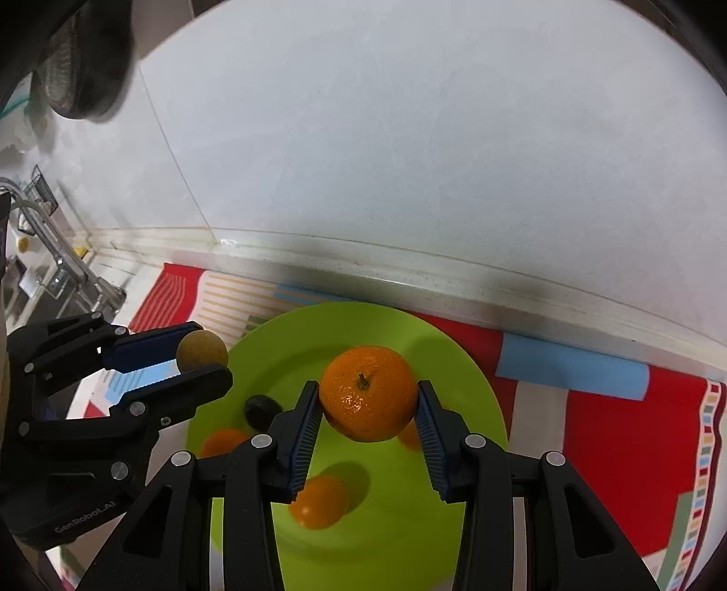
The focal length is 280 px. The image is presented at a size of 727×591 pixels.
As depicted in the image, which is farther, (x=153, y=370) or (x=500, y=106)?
(x=153, y=370)

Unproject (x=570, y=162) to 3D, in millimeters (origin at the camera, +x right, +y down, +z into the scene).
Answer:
(99, -73, 95)

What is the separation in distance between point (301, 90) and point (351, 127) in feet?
0.12

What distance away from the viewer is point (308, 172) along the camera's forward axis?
6.15 inches

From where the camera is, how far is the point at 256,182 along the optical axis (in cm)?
17.2

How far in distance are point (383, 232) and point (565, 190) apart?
4.62 inches

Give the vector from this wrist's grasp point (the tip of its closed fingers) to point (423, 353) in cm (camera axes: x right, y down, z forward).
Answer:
(3.7, -0.9, 5.9)

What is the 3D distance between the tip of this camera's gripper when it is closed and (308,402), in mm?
39

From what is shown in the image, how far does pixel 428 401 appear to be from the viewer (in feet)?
0.32

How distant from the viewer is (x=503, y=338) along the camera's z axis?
0.19 metres

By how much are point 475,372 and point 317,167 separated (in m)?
0.16

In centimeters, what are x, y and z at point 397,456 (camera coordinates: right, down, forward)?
(1.9, 9.1, 16.0)

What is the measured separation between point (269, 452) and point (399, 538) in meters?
0.12

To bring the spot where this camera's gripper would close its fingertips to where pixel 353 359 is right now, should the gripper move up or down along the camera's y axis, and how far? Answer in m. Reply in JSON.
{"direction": "up", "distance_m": 0.019}

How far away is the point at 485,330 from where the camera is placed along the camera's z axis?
0.634ft

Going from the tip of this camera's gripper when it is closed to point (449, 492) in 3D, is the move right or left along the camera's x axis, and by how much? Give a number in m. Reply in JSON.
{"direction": "right", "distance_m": 0.021}

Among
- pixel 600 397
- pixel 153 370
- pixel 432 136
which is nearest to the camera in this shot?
pixel 432 136

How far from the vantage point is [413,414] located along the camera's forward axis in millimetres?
105

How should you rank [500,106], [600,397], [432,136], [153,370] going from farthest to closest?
[153,370], [600,397], [432,136], [500,106]

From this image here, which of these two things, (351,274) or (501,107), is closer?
(501,107)

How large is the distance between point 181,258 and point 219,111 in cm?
19.8

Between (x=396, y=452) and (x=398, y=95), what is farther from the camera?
(x=396, y=452)

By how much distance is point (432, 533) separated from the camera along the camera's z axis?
0.405 ft

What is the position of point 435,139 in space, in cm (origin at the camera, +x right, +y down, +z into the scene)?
(3.3, -8.5, 11.6)

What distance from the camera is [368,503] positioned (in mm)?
144

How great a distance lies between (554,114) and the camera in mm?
80

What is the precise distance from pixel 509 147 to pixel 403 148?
54 millimetres
